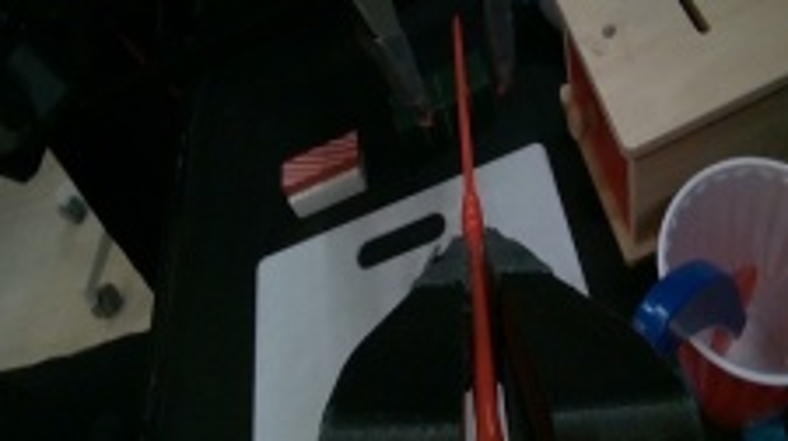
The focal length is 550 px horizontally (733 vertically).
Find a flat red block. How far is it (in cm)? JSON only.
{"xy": [323, 173], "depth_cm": 51.6}
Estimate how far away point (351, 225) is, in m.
0.512
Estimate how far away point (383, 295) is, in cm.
46.5
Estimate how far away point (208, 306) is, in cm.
51.2
